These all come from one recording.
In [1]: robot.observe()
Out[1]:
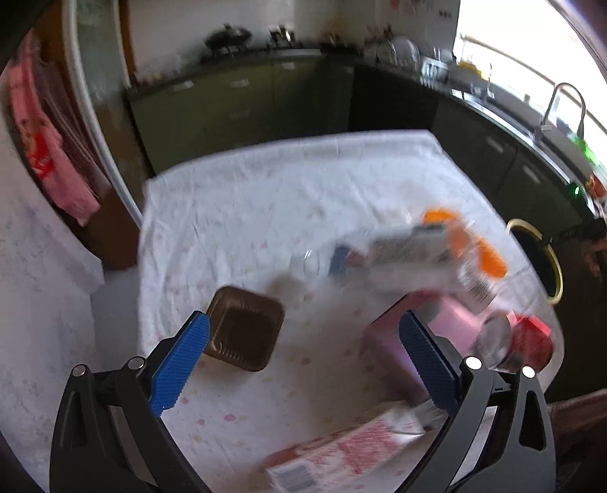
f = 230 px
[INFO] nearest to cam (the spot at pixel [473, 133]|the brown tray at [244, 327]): brown tray at [244, 327]
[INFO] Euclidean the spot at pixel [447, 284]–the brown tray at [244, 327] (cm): 16.6
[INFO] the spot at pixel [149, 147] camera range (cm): 108.3
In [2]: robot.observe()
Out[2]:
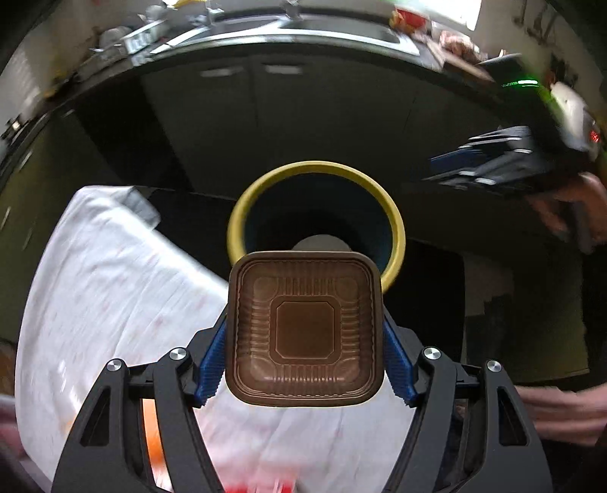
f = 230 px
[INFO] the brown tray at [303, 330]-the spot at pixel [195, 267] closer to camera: brown tray at [303, 330]
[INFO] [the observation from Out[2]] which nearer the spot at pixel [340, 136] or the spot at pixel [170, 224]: spot at pixel [340, 136]
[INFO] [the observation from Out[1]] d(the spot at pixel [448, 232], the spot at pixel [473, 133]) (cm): 85.4
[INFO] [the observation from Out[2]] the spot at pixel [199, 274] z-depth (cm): 23.5
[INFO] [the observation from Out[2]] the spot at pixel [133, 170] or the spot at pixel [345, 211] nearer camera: spot at pixel [345, 211]
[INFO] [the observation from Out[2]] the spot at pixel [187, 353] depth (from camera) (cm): 7.0
